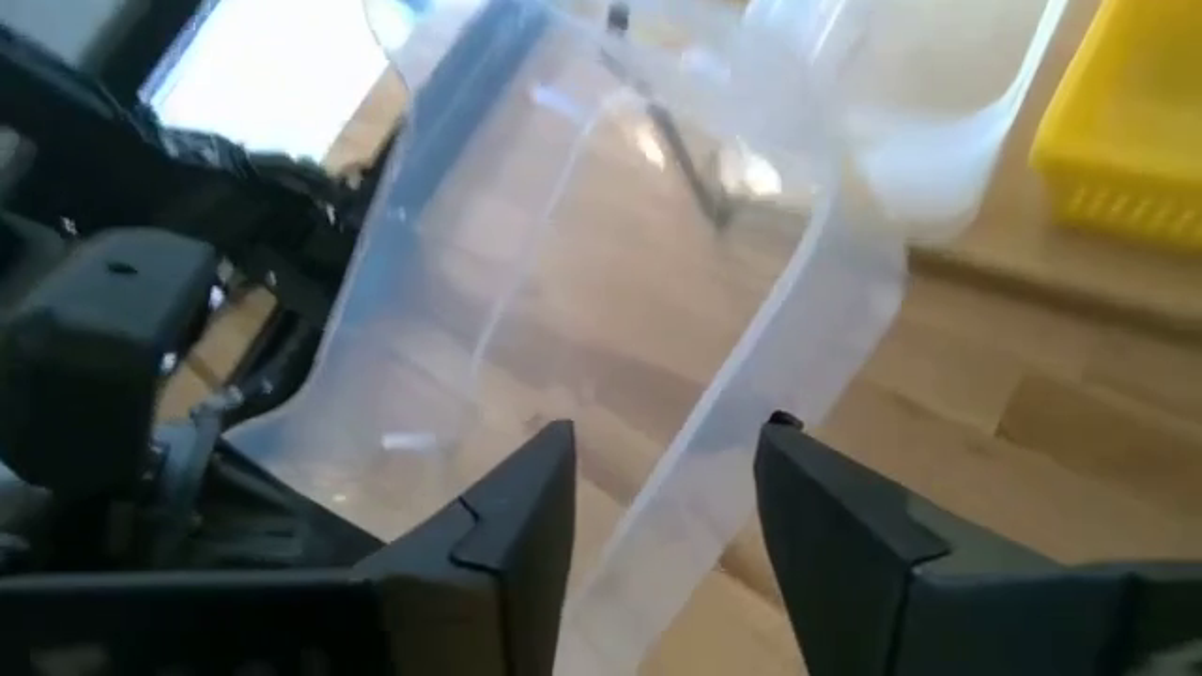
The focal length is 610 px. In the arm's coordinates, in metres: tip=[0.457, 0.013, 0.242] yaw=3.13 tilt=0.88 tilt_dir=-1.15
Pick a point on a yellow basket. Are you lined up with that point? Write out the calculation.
Yellow basket: at (1116, 153)
Where the gripper would land if lowered straight down: (849, 551)
Error right in the picture ≈ 0.127 m
Error up in the picture ≈ 0.126 m
Picture right, in the arm's axes = (cos(yaw), sin(yaw)) = (cos(3.13), sin(3.13)) = (-1.000, 0.012)
Picture up, in the arm's axes = (-sin(yaw), cos(yaw)) = (-0.012, -1.000)
Move = error right * picture right + error up * picture up = 0.127 * (-1.000, 0.012) + 0.126 * (-0.012, -1.000) = (-0.129, -0.124) m
Target = tip + move = (0.457, 0.013) + (-0.129, -0.124) = (0.328, -0.111) m
Distance to move = sqrt((-0.129)^2 + (-0.124)^2) = 0.179 m
Lined up (within 0.02 m)? 0.179 >= 0.02, so no
